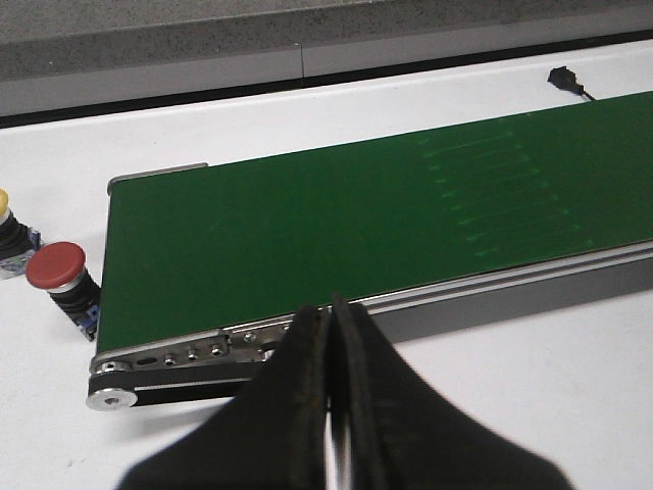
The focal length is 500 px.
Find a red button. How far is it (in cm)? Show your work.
Position in the image: (57, 262)
Endpoints: (27, 265), (84, 265)
Span in the image = 84 − 27 = 57 px
Actual span ≈ 3.8 cm
Distance = focal length × actual span / span in the image = 500 × 3.8 / 57 = 33.3 cm
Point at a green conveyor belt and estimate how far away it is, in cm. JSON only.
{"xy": [222, 245], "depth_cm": 35.5}
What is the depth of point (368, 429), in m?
0.070
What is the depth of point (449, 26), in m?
0.562
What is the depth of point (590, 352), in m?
0.366
